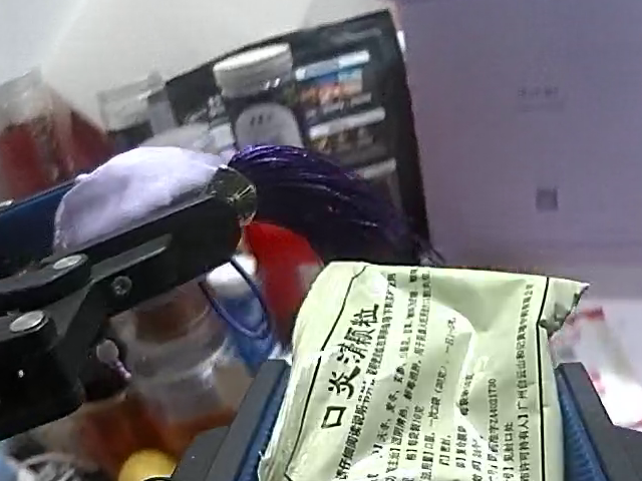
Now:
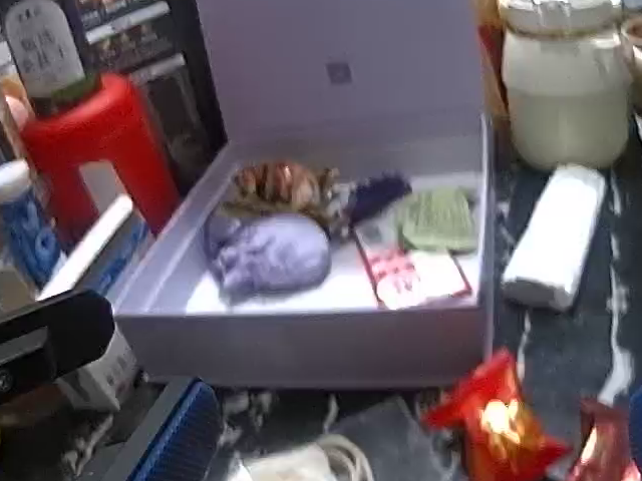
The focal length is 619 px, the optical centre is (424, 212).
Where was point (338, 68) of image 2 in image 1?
[546, 194]
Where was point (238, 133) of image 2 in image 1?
[445, 244]
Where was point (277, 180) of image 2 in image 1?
hidden
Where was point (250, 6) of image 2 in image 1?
[467, 125]
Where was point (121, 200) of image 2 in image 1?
hidden
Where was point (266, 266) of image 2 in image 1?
hidden
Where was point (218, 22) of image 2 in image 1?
[434, 136]
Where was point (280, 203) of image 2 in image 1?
hidden
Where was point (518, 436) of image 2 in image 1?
out of view
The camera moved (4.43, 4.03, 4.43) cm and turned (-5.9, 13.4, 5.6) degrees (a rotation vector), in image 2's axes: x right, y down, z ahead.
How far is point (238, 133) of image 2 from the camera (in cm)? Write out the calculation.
In image 1: (445, 244)
Lens distortion: too large to triangulate
Estimated depth ≈ 50.7 cm
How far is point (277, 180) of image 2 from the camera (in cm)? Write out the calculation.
In image 1: hidden, so can't triangulate
Estimated depth ≈ 45.6 cm
